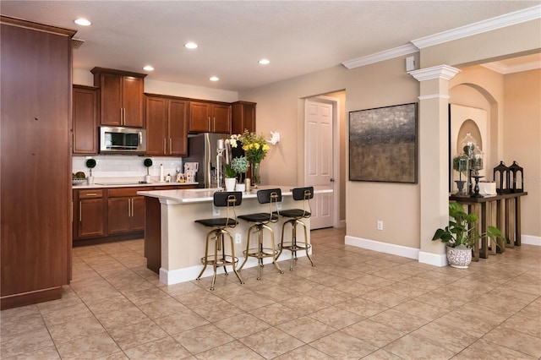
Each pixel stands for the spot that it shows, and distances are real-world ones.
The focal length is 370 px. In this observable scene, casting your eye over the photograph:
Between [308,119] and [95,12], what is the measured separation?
386 centimetres

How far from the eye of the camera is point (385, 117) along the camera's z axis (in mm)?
5047

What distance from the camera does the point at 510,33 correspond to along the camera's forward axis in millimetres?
3828

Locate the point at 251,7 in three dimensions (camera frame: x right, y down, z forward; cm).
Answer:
(-18, -165, 353)

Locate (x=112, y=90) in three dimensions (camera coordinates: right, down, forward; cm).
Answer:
(-251, -142, 590)

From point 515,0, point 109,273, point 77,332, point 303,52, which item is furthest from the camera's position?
point 303,52

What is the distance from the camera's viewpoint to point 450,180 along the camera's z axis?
5422 mm

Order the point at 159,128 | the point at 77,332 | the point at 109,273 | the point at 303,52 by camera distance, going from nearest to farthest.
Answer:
1. the point at 77,332
2. the point at 109,273
3. the point at 303,52
4. the point at 159,128

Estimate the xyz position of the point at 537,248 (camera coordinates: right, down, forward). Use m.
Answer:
(3.89, 1.01, 5.41)

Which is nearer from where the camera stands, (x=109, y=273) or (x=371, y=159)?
(x=109, y=273)

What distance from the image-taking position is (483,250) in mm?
4844

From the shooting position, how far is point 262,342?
2537 mm

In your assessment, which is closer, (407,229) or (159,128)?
(407,229)

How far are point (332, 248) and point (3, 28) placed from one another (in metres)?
4.54

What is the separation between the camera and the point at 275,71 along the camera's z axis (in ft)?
19.7

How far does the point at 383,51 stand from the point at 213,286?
3656 mm

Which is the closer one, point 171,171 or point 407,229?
point 407,229

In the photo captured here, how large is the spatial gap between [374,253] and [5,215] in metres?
4.21

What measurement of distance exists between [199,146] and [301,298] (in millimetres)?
3916

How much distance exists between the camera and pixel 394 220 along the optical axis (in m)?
5.02

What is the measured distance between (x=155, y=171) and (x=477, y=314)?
5527 millimetres

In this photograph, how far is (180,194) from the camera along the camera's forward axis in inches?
155

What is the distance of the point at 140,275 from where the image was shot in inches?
162
